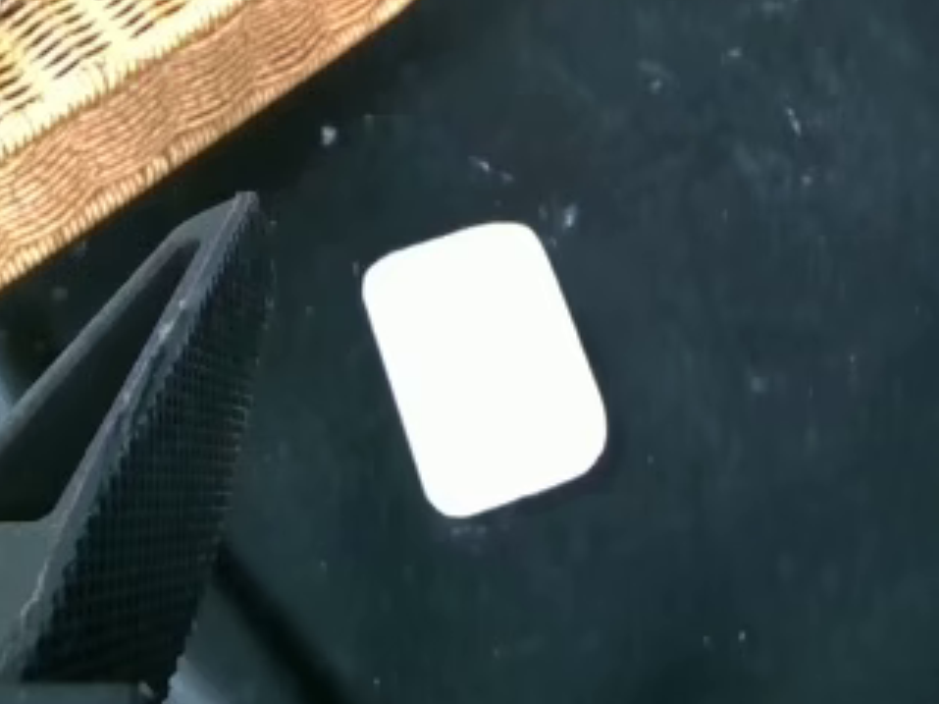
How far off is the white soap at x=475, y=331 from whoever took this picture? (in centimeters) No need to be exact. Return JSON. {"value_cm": 30}
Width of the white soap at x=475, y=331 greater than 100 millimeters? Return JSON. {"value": false}
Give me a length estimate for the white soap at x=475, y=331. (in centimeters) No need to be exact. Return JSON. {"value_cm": 8}
